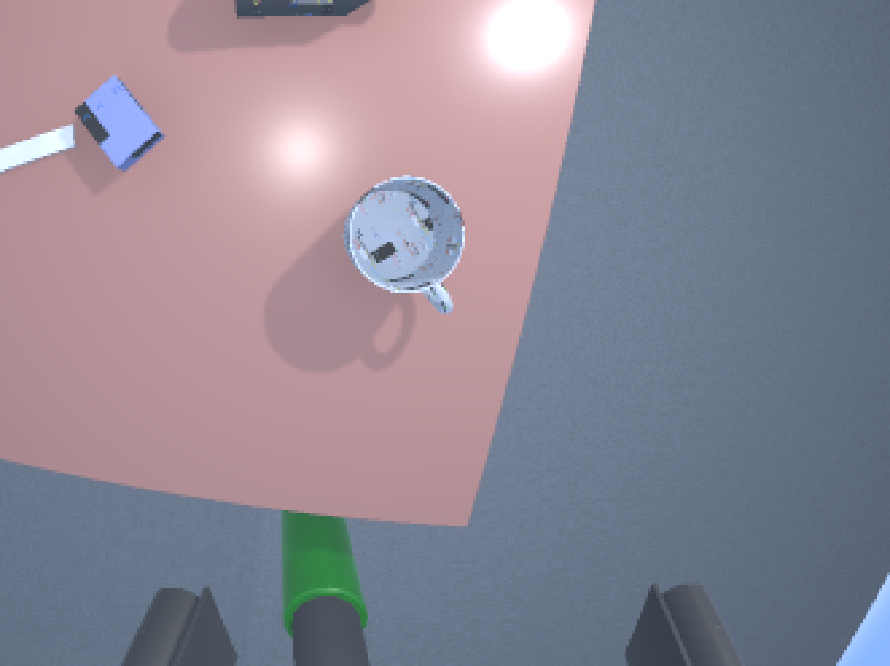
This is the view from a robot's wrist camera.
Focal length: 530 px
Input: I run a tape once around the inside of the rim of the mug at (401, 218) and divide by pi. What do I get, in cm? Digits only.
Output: 8.2
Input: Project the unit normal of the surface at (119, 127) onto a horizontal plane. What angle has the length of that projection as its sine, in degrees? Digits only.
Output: 0
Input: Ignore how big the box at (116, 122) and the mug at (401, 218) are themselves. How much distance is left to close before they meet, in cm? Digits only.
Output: 17.0
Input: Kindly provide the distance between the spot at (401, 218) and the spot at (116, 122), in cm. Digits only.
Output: 25.4
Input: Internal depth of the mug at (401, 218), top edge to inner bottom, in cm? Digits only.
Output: 7.5
